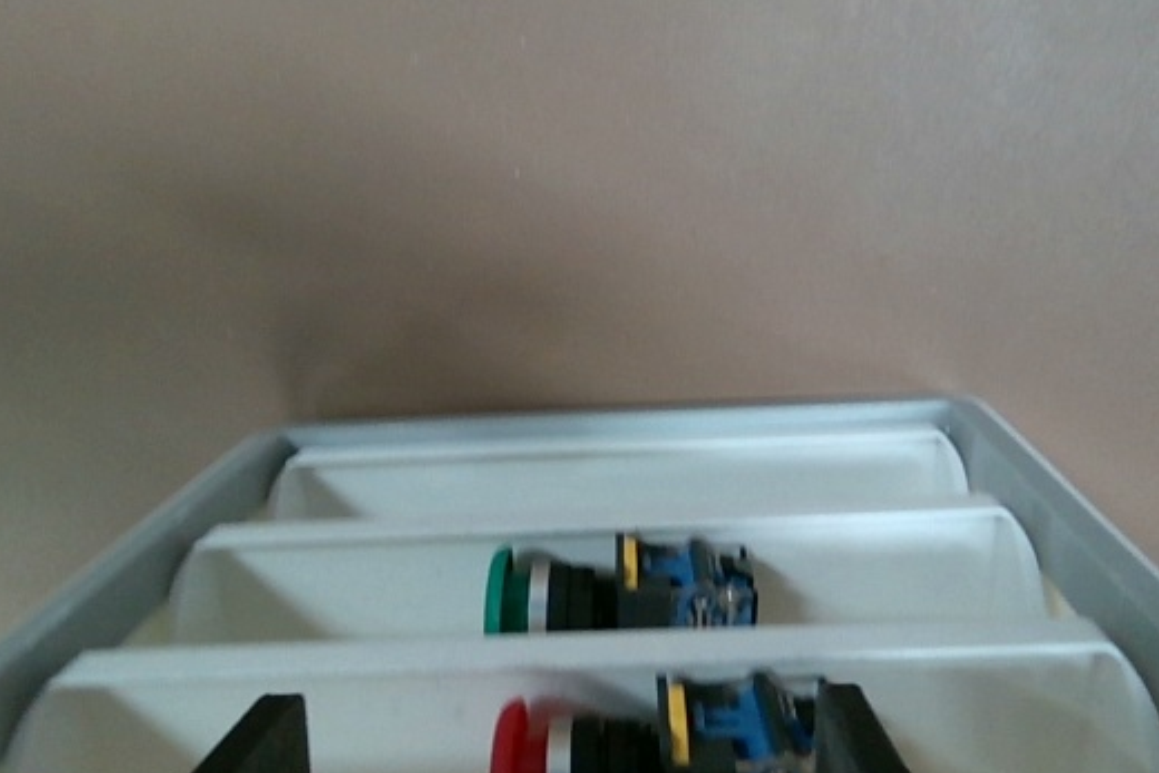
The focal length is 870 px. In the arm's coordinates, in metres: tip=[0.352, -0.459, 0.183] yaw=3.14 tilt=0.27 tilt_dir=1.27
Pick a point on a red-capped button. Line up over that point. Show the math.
Red-capped button: at (638, 758)
Where the gripper would land: (633, 378)
Gap right in the image ~ 0.012 m
Gap up in the image ~ -0.025 m
Image right, in the arm's axes = (cos(yaw), sin(yaw)) = (cos(3.14), sin(3.14)) = (-1.000, 0.002)
Image up, in the arm's axes = (-sin(yaw), cos(yaw)) = (-0.002, -1.000)
Move = gap right * image right + gap up * image up = 0.012 * (-1.000, 0.002) + (-0.025) * (-0.002, -1.000) = (-0.012, 0.025) m
Goal = tip + move = (0.352, -0.459) + (-0.012, 0.025) = (0.340, -0.434) m
Distance to move = sqrt((-0.012)**2 + 0.025**2) = 0.028 m
Lined up before the move (within 0.02 m)? 0.028 >= 0.02, so no
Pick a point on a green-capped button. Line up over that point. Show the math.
Green-capped button: at (616, 591)
Where the gripper would land: (633, 378)
Gap right in the image ~ 0.002 m
Gap up in the image ~ -0.028 m
Image right, in the arm's axes = (cos(yaw), sin(yaw)) = (cos(3.14), sin(3.14)) = (-1.000, 0.002)
Image up, in the arm's axes = (-sin(yaw), cos(yaw)) = (-0.002, -1.000)
Move = gap right * image right + gap up * image up = 0.002 * (-1.000, 0.002) + (-0.028) * (-0.002, -1.000) = (-0.002, 0.028) m
Goal = tip + move = (0.352, -0.459) + (-0.002, 0.028) = (0.350, -0.431) m
Distance to move = sqrt((-0.002)**2 + 0.028**2) = 0.028 m
Lined up before the move (within 0.02 m)? 0.028 >= 0.02, so no
